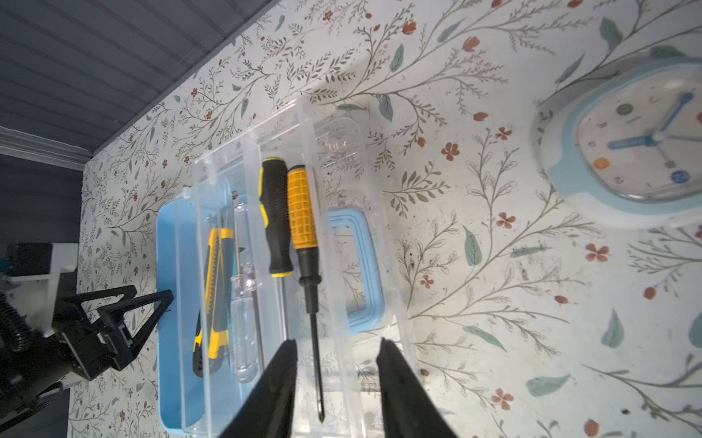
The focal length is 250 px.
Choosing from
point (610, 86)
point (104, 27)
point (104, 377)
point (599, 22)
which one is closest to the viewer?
point (610, 86)

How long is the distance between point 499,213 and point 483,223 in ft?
0.05

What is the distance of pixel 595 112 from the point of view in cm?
17.4

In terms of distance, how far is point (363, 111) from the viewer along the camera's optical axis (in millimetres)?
300

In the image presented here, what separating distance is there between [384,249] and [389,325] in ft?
0.24

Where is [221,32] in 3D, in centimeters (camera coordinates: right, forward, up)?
(-22.5, 47.3, 32.7)

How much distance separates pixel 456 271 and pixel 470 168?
94 millimetres

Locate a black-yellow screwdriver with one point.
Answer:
[275, 216]

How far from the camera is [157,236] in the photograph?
0.33m

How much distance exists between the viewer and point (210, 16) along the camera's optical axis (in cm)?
44.2

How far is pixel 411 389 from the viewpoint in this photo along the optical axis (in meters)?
0.07

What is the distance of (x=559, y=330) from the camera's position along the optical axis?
193 mm

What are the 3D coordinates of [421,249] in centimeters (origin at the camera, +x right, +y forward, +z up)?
(8.3, 24.9, -3.4)

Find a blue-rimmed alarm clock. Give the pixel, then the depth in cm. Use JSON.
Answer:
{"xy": [626, 152], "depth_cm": 16.8}

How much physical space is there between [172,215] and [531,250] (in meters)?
0.41

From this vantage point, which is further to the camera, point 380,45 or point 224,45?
point 224,45

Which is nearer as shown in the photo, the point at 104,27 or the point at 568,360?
the point at 568,360

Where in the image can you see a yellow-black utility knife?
(215, 288)

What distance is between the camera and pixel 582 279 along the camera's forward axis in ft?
0.63

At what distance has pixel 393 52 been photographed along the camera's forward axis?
29.0 centimetres
